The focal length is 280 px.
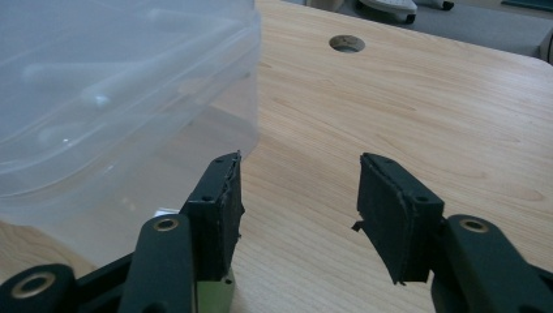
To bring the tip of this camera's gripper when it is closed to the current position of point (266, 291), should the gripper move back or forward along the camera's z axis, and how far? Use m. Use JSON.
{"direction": "forward", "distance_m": 0.074}

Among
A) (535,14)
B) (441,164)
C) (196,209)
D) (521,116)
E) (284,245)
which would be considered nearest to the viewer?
(196,209)

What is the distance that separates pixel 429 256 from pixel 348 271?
0.438 feet

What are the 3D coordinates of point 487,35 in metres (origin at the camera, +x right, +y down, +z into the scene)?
(1.202, -0.685, 1.601)

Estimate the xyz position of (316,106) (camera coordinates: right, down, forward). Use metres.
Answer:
(0.044, -0.054, 0.308)

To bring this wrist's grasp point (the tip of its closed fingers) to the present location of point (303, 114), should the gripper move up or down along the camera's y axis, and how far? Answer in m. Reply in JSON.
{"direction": "up", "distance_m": 0.051}

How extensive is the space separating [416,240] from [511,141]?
0.918 ft

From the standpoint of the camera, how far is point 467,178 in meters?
0.24

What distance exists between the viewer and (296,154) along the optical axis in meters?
0.26

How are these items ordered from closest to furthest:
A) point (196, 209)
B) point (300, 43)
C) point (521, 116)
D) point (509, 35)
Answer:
point (196, 209)
point (521, 116)
point (300, 43)
point (509, 35)

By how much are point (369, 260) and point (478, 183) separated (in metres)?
0.12

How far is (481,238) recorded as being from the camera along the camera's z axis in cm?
6.2

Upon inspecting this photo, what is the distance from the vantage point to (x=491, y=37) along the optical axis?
1.59 metres

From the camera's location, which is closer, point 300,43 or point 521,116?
point 521,116

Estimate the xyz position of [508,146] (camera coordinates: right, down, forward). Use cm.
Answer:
(22.1, -0.9, 26.8)

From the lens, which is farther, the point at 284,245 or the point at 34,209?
the point at 284,245

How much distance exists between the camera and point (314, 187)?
0.786 feet

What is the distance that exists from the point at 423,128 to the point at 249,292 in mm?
226

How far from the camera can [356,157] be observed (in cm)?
26.0

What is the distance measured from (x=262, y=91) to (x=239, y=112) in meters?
0.04

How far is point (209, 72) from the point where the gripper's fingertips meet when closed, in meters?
0.09

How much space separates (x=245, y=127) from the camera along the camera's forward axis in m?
0.29

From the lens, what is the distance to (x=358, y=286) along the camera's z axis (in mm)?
188

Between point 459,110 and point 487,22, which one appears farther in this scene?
point 487,22

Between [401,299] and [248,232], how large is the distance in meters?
0.11

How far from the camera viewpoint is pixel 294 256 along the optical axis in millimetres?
201

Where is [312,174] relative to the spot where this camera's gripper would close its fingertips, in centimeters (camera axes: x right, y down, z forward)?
(2.3, 0.9, 13.6)
